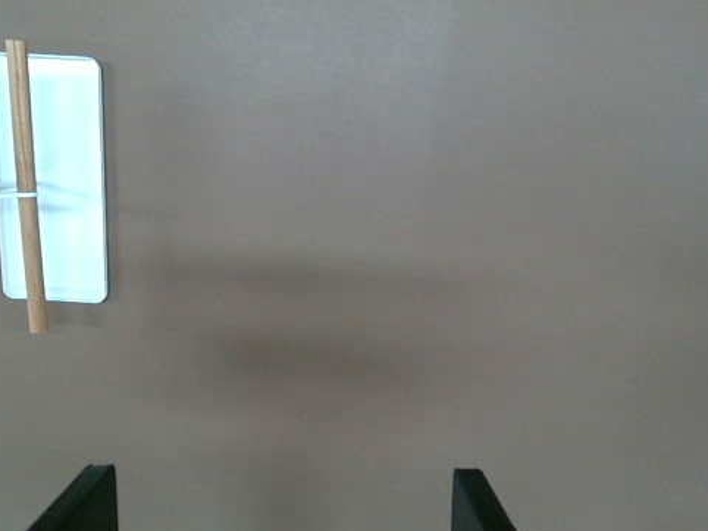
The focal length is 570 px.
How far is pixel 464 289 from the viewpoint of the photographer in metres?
0.59

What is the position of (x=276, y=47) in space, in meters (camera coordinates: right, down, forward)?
(-0.072, -0.203, 0.525)

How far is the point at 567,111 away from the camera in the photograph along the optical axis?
550 millimetres

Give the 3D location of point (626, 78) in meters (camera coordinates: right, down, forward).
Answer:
(0.256, -0.176, 0.545)

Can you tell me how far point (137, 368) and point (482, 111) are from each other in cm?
43.7

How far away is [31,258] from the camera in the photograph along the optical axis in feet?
1.53

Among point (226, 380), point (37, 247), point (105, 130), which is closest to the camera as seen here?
point (37, 247)

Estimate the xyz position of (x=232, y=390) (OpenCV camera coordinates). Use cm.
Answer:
(-12.9, 13.3, 60.1)

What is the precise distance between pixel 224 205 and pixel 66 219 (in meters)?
0.16

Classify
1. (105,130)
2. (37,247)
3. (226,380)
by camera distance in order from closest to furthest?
1. (37,247)
2. (105,130)
3. (226,380)

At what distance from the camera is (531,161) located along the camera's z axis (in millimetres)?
559

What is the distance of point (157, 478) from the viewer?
24.46 inches

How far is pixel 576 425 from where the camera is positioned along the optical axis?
2.052ft

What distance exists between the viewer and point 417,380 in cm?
60.7

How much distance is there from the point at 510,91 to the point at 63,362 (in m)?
0.53

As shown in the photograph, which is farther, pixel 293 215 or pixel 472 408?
pixel 472 408

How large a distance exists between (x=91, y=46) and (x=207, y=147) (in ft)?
0.46

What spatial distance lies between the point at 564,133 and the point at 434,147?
126 millimetres

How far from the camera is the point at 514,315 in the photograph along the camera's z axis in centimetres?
59.4

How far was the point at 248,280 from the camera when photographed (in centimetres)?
57.4

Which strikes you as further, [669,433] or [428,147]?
[669,433]

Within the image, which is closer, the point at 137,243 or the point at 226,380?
the point at 137,243

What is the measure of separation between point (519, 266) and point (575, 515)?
0.30 metres
